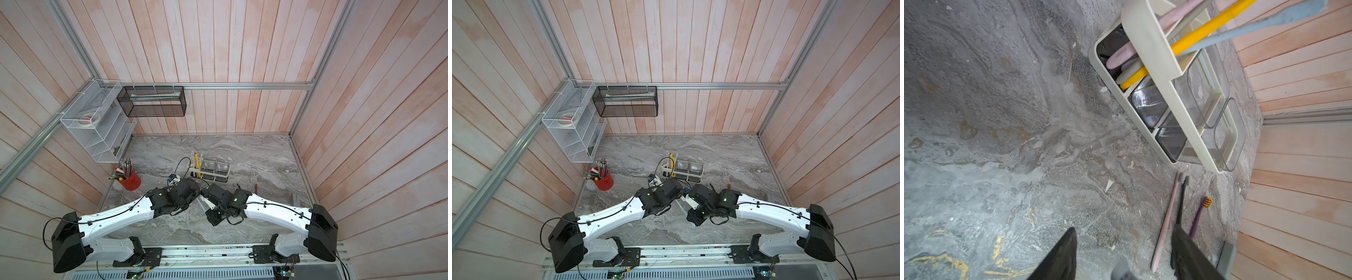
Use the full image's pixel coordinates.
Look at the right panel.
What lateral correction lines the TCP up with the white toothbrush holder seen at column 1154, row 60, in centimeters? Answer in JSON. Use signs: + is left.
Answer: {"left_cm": -2.7}
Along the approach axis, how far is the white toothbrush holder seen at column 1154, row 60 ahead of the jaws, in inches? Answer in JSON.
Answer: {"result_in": 3.8}
